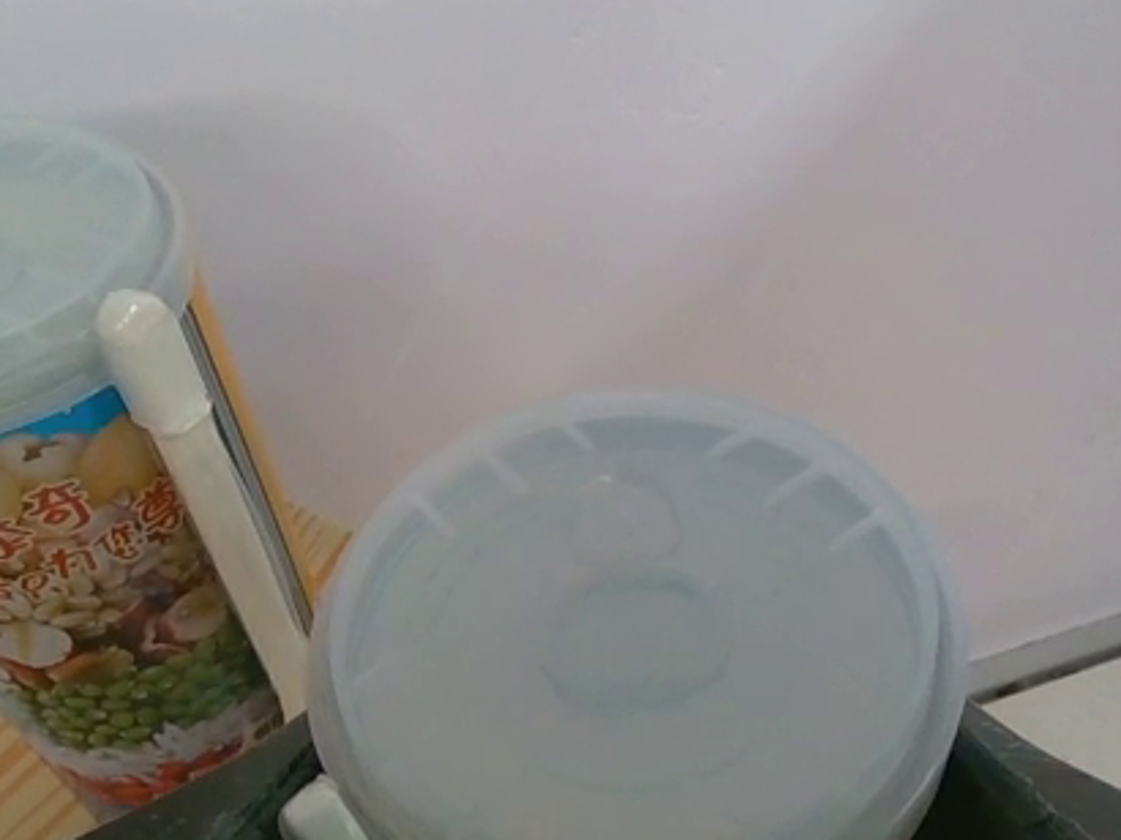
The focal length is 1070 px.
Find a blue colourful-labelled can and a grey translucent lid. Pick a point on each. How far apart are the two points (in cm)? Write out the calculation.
Blue colourful-labelled can: at (39, 544), depth ~ 15.4 cm
Grey translucent lid: at (639, 672), depth ~ 10.3 cm
Offset in the image plane ~ 9.0 cm
Depth offset = 15.4 - 10.3 = 5.1 cm
Distance = sqrt(offset in the image plane**2 + depth offset**2) = sqrt(9.0**2 + 5.1**2) = 10.3 cm
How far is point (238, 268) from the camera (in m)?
0.306
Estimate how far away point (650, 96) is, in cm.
31.8
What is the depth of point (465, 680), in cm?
10.2
